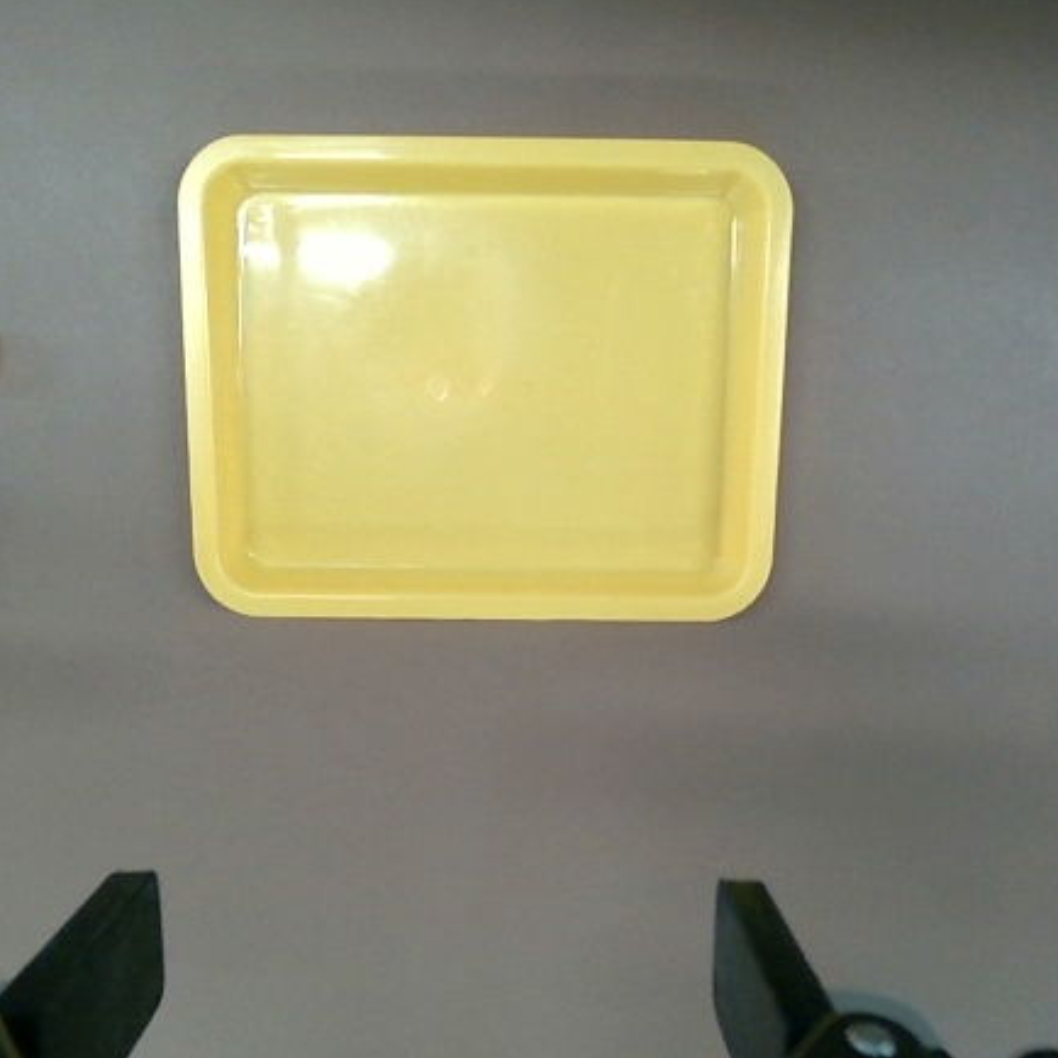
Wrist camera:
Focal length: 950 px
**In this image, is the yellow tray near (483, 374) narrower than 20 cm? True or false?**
False.

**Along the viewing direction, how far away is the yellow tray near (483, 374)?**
Approximately 55.2 cm.

